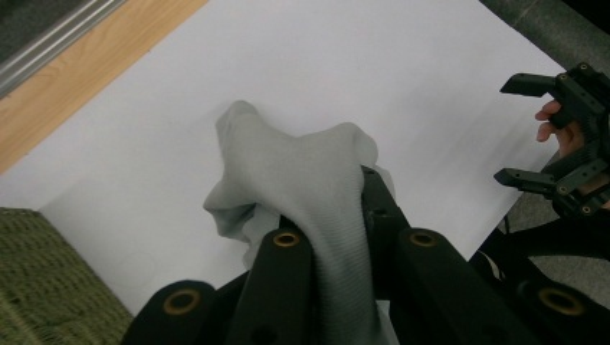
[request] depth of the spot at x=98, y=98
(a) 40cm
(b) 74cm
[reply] a
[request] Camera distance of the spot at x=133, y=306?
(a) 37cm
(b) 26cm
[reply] a
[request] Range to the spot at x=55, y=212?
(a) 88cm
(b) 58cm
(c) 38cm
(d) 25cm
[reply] c
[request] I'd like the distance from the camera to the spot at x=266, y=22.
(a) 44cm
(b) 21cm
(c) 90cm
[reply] a
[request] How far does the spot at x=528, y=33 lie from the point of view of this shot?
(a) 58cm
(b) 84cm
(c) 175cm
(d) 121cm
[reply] d
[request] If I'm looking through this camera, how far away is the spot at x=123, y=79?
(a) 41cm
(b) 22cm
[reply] a
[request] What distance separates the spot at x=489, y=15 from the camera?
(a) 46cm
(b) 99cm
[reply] a
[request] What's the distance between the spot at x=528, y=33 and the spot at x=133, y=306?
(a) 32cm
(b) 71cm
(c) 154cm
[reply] c
